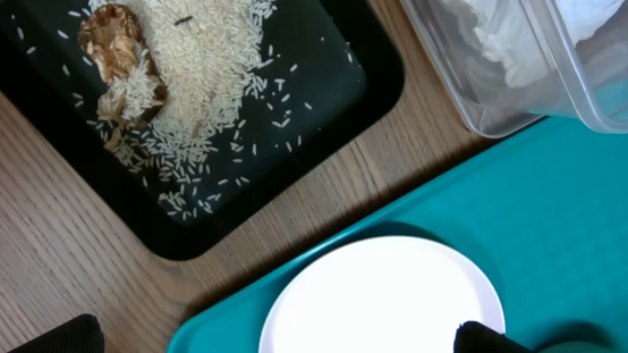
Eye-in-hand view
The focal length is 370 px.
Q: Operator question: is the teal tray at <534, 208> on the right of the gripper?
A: Yes
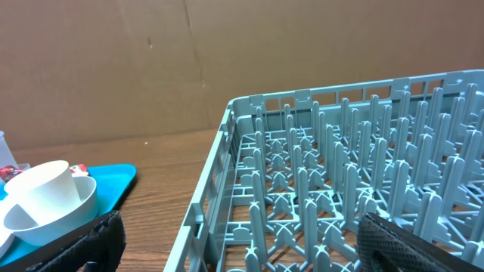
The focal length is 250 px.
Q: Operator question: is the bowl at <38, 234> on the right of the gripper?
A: No
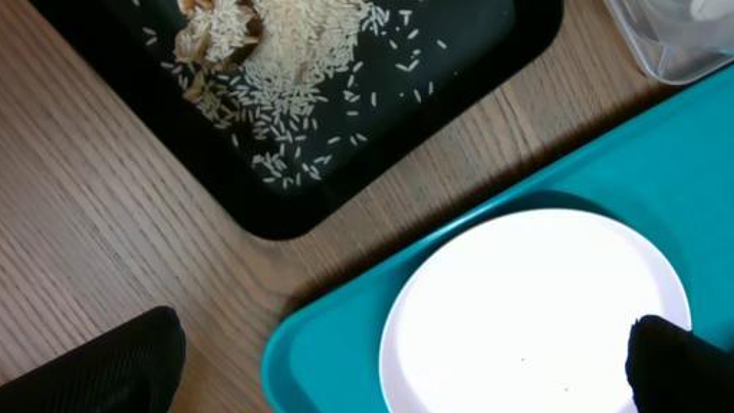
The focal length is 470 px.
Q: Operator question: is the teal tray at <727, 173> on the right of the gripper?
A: Yes
